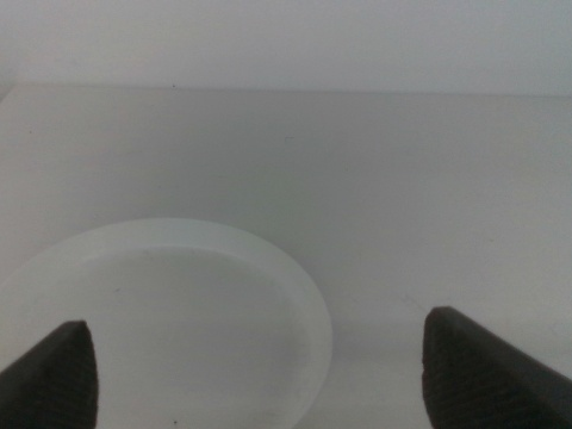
Operator: What distance along the pointing axis separates the jaws from the white bowl @ column 153, row 315 (inches)? Tell me briefly.
Robot: The white bowl @ column 153, row 315: 7.2 in.
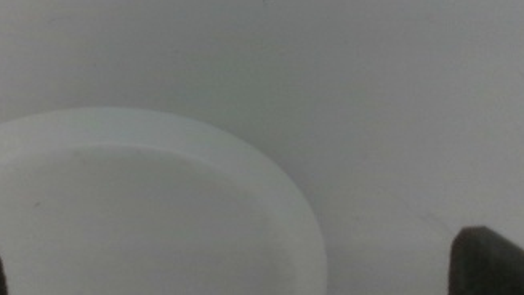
Operator: What distance along the pointing axis separates the jaws from the white bowl @ column 84, row 233 (inches)? Tell me briefly.
Robot: The white bowl @ column 84, row 233: 7.4 in.
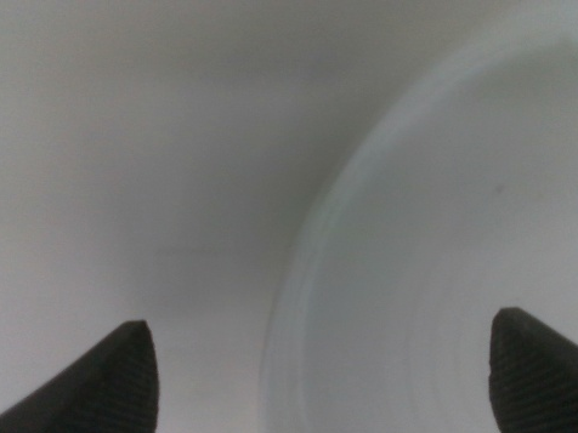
Operator: What distance along the pointing axis separates the jaws from the white bowl @ column 491, row 243 (inches)? Tell me briefly.
Robot: The white bowl @ column 491, row 243: 1.5 in.
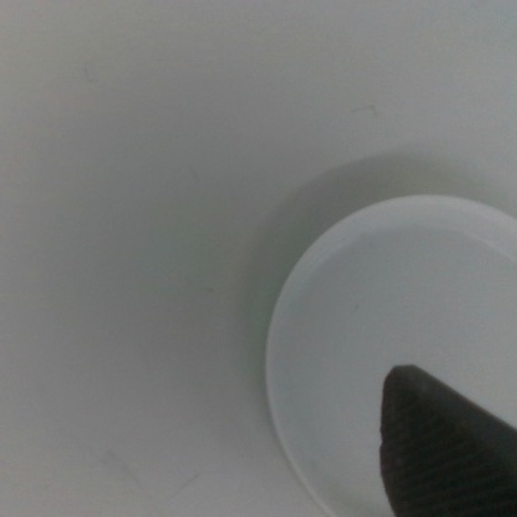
Operator: What distance along the pointing axis separates the jaws from the bowl @ column 427, row 316 (inches)? Tell me briefly.
Robot: The bowl @ column 427, row 316: 9.1 in.
